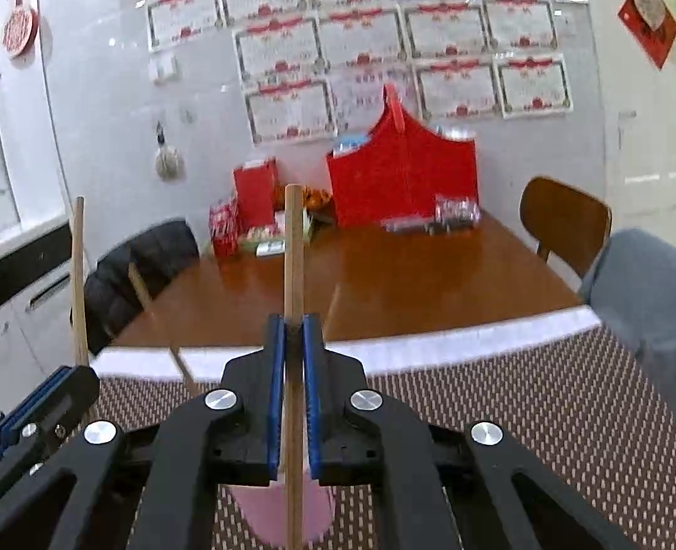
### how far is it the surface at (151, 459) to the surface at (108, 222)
They're about 60.3 in apart.

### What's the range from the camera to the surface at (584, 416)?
About 13.7 in.

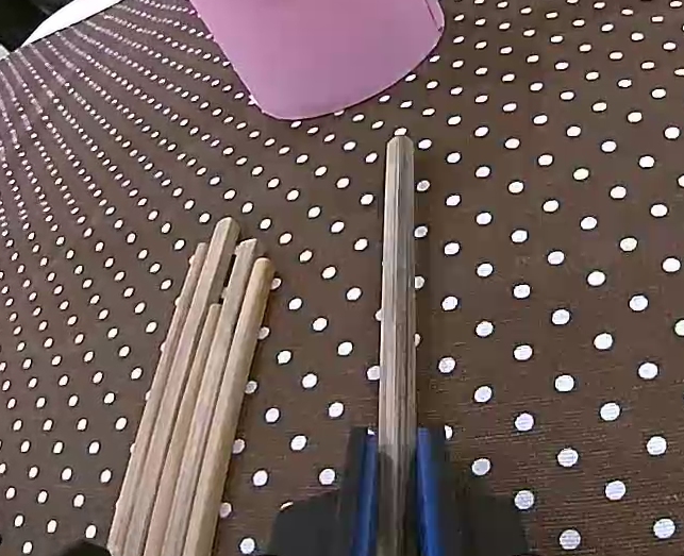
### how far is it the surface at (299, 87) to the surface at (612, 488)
They're about 6.5 in apart.

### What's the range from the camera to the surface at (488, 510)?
About 3.7 in.

